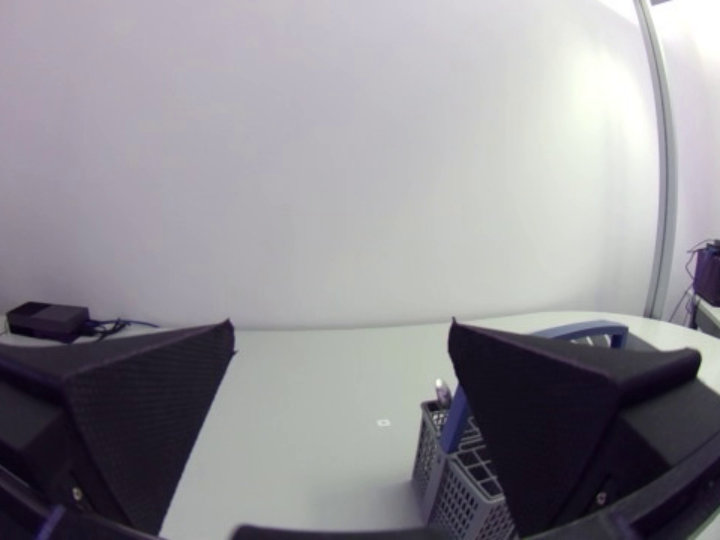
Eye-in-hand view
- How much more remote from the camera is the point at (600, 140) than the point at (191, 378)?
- 80.1 cm
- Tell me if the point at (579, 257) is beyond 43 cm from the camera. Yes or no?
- yes
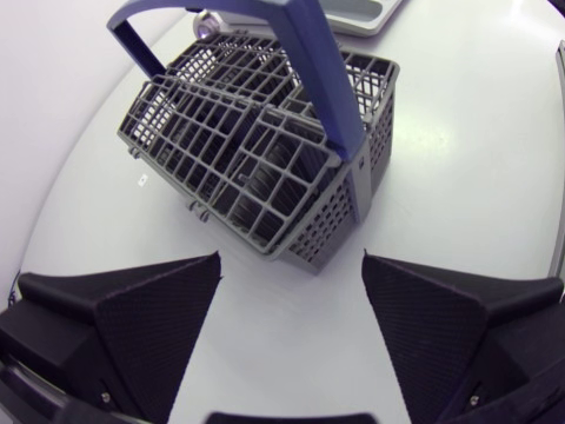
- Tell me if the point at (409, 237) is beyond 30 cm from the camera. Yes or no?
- no
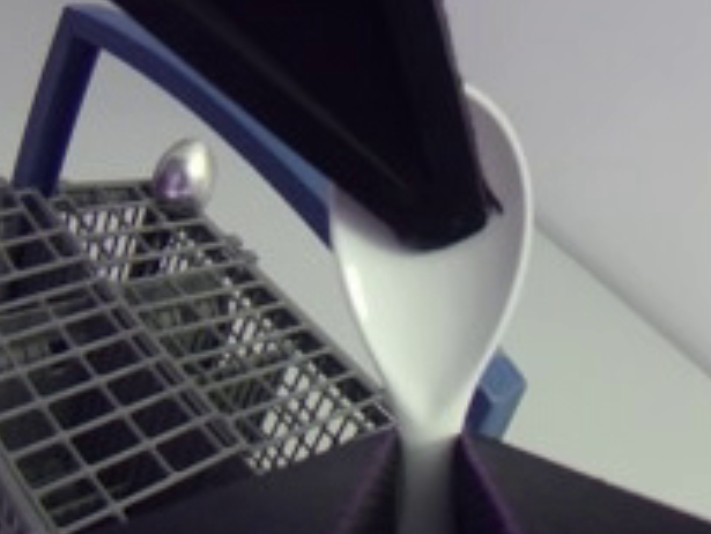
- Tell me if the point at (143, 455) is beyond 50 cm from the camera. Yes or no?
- no
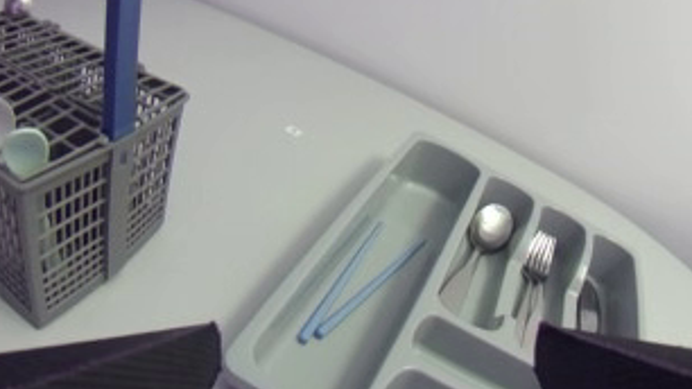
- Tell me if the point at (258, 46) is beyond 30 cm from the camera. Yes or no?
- yes
